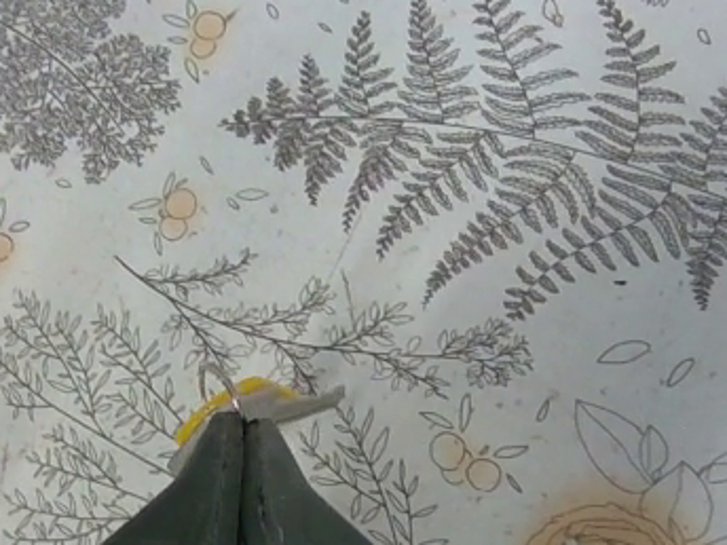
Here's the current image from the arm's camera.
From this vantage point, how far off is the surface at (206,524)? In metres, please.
0.090 m
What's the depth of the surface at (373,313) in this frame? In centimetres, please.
22.5 cm
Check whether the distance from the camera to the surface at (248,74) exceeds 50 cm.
nope
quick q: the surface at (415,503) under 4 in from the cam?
nope
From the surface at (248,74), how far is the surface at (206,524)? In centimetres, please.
18.6 cm
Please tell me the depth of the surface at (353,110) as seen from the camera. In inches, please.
9.6 in
